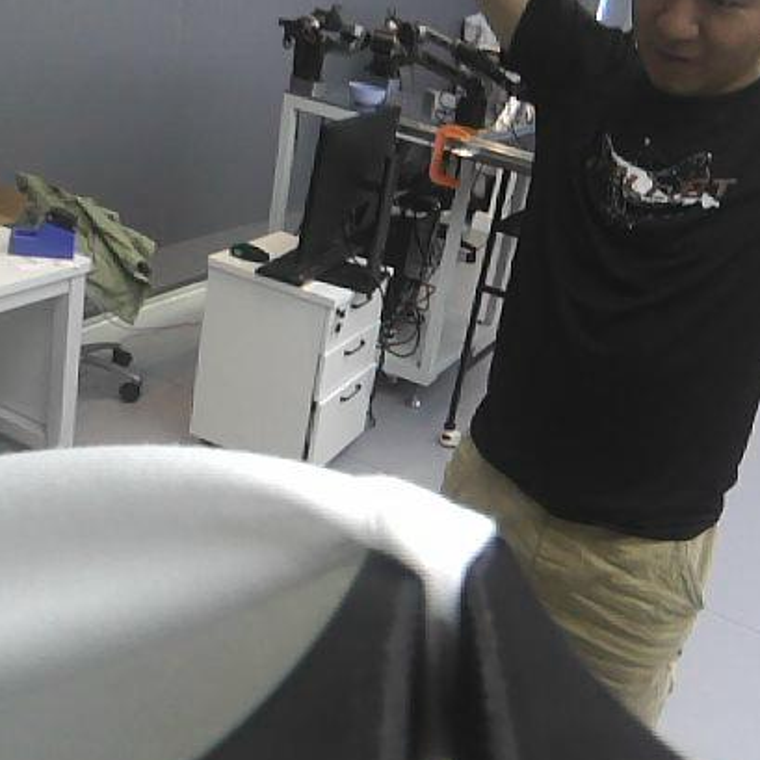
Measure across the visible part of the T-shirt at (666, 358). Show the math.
True span ≈ 50.2 cm
Edges: (623, 531), (734, 91)
Apparent span = √((734 − 623)² + (531 − 91)²) = 454 px
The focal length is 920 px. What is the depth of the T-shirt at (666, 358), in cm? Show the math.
Distance = focal length × true span / apparent span = 920 × 50.2 / 454 = 101.7 cm
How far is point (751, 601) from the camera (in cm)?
264.5
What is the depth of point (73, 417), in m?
2.642
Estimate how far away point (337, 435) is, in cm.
288.0
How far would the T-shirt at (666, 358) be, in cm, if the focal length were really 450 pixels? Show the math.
Distance = focal length × true span / apparent span = 450 × 50.2 / 454 = 49.8 cm
